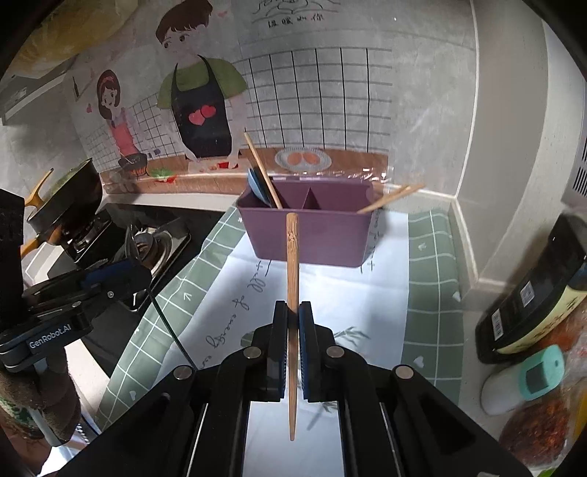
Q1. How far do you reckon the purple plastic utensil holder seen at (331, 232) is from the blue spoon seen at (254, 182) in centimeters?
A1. I get 13.8 cm.

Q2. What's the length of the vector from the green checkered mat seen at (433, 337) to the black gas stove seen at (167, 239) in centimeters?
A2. About 51.9 cm, straight-line.

